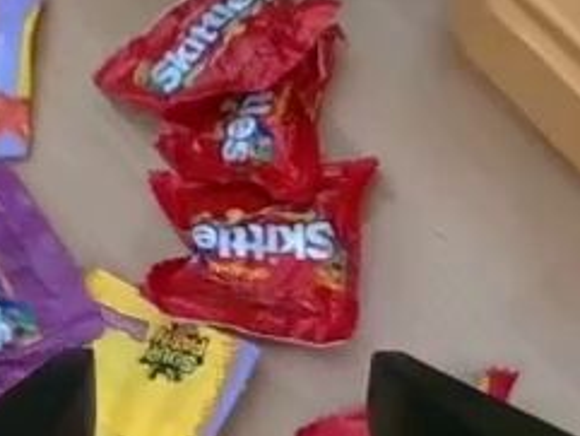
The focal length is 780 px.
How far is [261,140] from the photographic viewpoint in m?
0.272

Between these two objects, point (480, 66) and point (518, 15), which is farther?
point (480, 66)

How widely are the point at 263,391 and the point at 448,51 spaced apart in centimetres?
14.0

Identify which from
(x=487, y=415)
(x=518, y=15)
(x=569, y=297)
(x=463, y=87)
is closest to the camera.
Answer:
(x=487, y=415)

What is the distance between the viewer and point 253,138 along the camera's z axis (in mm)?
273

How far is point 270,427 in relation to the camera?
0.258 meters

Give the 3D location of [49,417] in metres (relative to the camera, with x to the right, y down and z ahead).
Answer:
(-0.025, 0.020, 0.076)

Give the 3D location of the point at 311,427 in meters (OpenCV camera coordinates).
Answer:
(0.006, 0.068, 0.254)

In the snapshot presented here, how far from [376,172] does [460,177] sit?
0.028 meters

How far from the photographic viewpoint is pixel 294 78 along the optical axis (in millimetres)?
280

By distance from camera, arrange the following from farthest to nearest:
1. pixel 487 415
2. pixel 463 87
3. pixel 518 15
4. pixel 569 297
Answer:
pixel 463 87
pixel 569 297
pixel 518 15
pixel 487 415

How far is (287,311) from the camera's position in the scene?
0.253 m

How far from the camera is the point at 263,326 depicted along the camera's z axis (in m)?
0.256

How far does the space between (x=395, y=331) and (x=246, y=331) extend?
49 mm

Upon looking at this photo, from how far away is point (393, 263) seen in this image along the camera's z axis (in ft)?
0.897

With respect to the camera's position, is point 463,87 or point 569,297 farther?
point 463,87

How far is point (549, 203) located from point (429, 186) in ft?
0.127

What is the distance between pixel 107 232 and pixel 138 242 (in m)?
0.013

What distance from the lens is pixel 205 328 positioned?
25.7 centimetres

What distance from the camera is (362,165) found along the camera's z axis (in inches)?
10.88

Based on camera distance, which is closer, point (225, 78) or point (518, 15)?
point (518, 15)

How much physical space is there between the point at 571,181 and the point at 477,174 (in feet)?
0.097

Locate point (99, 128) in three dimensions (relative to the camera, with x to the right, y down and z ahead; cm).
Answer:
(-7.5, -3.5, 30.0)
